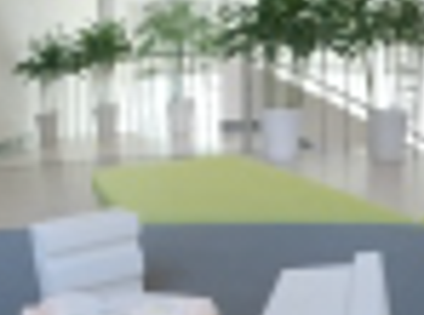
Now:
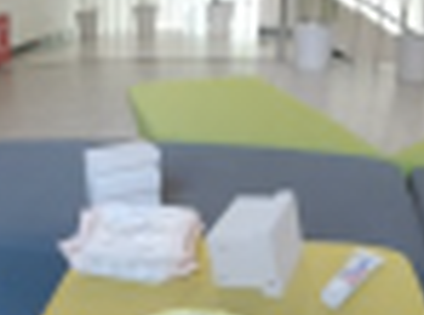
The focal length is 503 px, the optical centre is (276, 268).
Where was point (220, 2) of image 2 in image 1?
[180, 100]
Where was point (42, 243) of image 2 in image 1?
out of view
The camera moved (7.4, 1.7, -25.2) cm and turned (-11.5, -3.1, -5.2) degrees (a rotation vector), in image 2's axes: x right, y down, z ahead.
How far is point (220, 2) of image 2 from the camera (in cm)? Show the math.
In image 1: (180, 100)
Lens distortion: too large to triangulate
Depth by eye: about 525.1 cm
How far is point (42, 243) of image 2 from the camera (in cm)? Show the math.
In image 1: out of view, so can't triangulate
Depth by eye: about 73.5 cm
